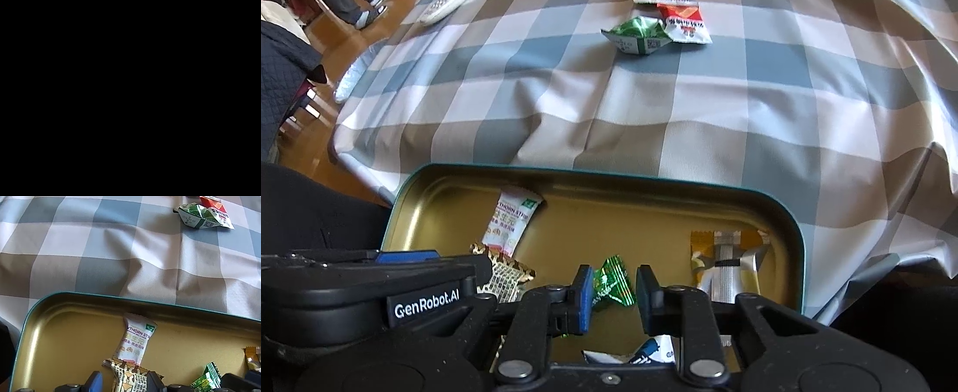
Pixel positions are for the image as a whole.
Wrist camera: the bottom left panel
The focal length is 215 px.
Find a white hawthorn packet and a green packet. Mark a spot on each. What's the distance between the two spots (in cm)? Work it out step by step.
White hawthorn packet: pixel (135, 342), depth ≈ 21.1 cm
Green packet: pixel (203, 216), depth ≈ 26.9 cm
Gap in the image plane ≈ 20.1 cm
Depth gap = 26.9 - 21.1 = 5.8 cm
Distance = √(gap in the image plane² + depth gap²) = √(20.1² + 5.8²) = 20.9 cm
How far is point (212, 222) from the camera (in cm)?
26.7
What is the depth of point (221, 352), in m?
0.227
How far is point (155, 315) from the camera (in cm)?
22.8
